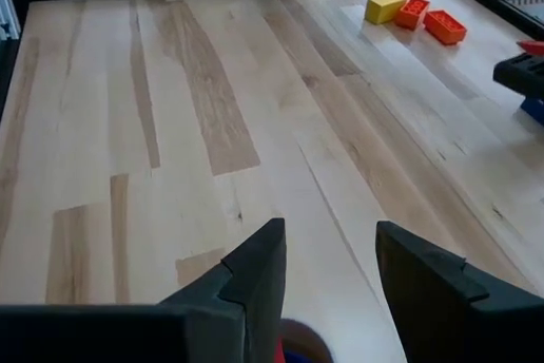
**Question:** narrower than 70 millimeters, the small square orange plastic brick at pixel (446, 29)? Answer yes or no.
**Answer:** yes

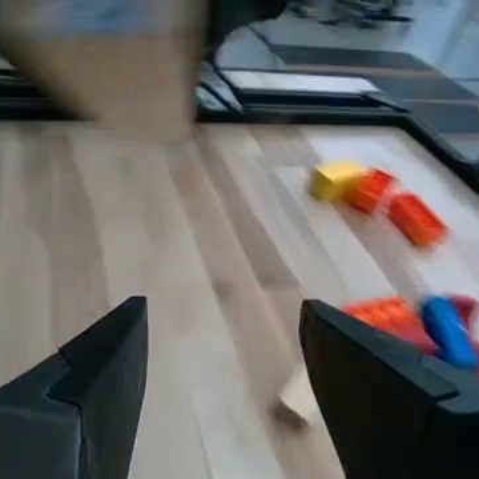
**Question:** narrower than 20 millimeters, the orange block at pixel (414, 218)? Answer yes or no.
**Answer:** no

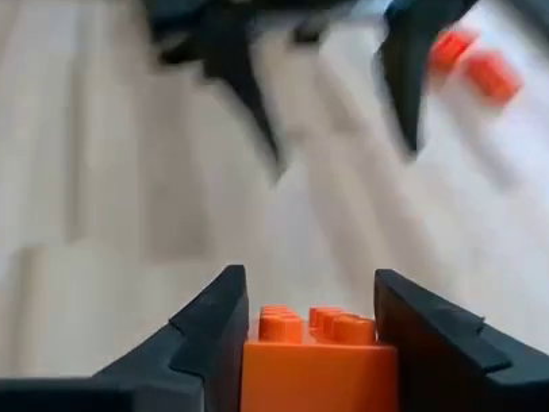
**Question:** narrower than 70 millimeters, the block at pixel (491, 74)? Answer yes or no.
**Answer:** yes

